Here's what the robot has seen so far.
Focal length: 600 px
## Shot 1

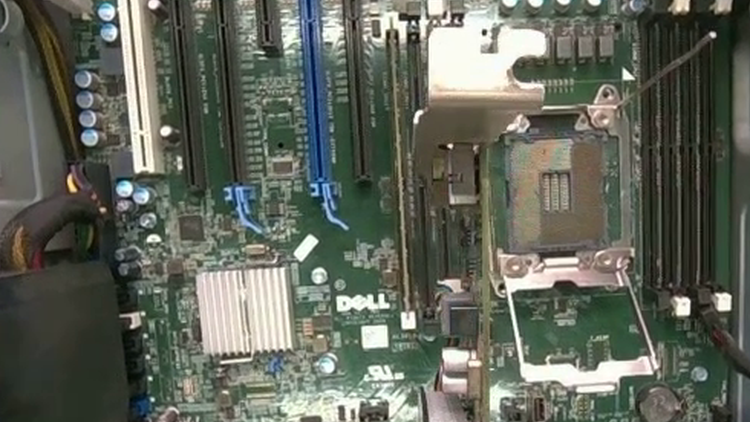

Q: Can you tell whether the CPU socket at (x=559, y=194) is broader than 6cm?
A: No
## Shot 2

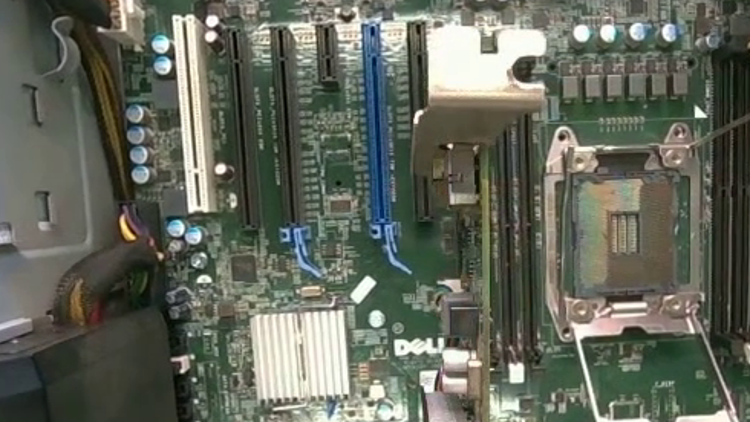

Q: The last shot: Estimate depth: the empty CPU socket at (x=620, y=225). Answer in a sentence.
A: The empty CPU socket at (x=620, y=225) appears at a camera distance of 29.0cm.
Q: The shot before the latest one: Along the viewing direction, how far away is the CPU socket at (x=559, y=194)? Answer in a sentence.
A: The photo places the CPU socket at (x=559, y=194) at a depth of 30.3cm.
